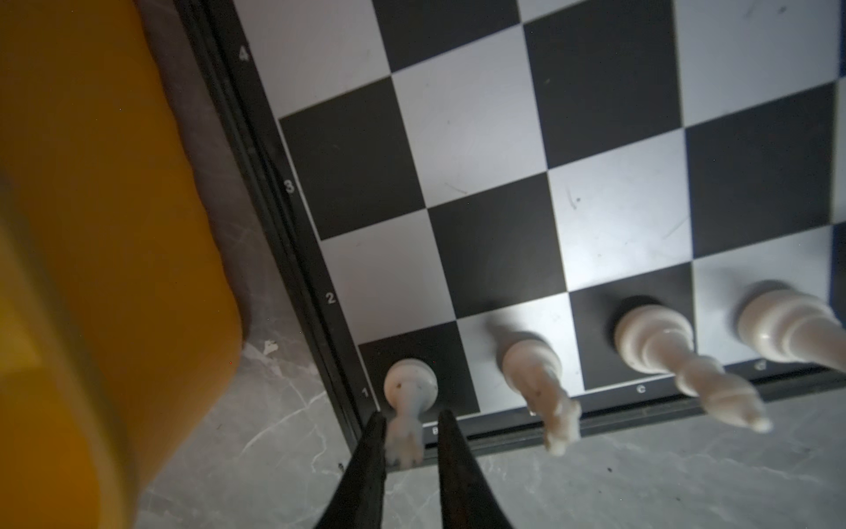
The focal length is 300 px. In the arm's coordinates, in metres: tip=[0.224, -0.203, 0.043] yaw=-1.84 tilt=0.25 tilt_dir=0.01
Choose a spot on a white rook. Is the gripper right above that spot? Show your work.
White rook: at (410, 387)
Where the gripper would land: (410, 431)
Offset right in the image ≈ 0.000 m
Offset up in the image ≈ 0.011 m
Image right, in the arm's axes = (cos(yaw), sin(yaw)) = (cos(-1.84), sin(-1.84)) = (-0.266, -0.964)
Image up, in the arm's axes = (-sin(yaw), cos(yaw)) = (0.964, -0.266)
Move = offset right · image right + offset up · image up = 0.000 · (-0.266, -0.964) + 0.011 · (0.964, -0.266) = (0.011, -0.003) m
New position = tip + move = (0.224, -0.203) + (0.011, -0.003) = (0.235, -0.206) m
Distance to move = √(0.011² + (-0.003)²) = 0.011 m
Lined up (within 0.02 m)? 0.011 < 0.02, so yes
